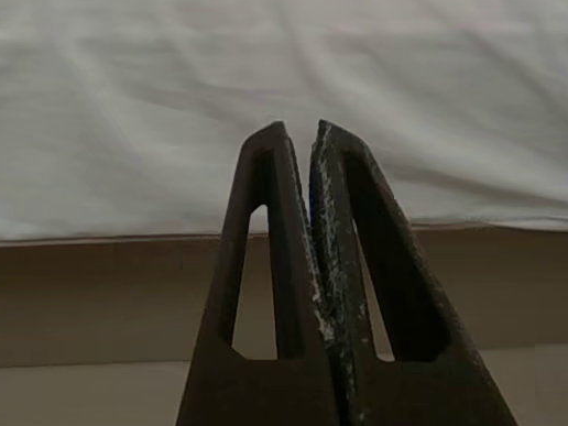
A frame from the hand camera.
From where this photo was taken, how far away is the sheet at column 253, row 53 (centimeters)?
46.6 cm

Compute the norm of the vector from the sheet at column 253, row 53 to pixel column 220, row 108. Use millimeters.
47 mm

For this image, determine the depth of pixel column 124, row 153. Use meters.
0.506 m

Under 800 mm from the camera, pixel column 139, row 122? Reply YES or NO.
YES

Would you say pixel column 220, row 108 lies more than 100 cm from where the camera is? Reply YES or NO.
NO

